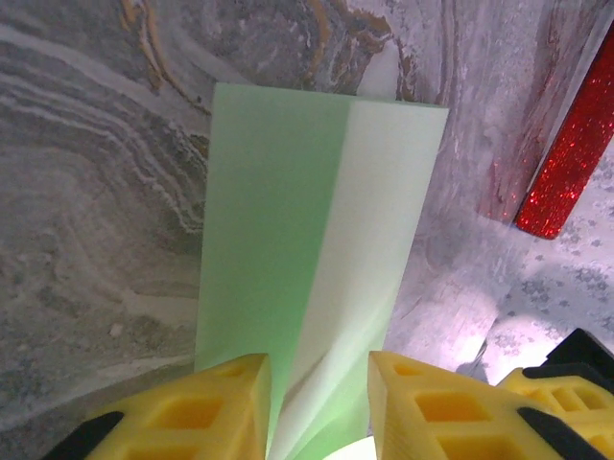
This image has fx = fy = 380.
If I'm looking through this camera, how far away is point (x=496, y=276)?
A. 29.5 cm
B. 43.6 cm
B. 43.6 cm
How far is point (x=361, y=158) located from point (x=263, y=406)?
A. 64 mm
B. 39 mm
A. 64 mm
